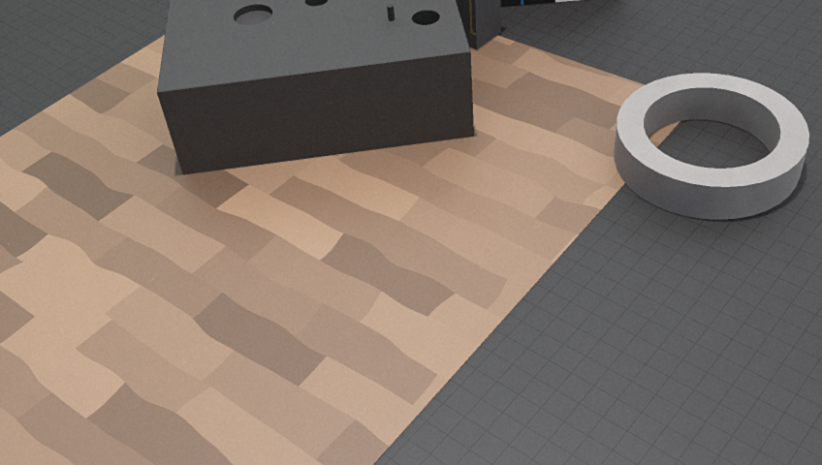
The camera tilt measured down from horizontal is 44 degrees.
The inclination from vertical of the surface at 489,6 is 0 degrees.
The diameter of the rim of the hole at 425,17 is 1.7 cm.
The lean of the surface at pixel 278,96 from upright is 0 degrees.
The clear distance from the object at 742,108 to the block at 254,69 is 8.6 cm.
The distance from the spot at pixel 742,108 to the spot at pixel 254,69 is 29.2 cm.
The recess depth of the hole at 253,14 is 0.5 cm.
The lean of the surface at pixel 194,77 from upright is 90 degrees.
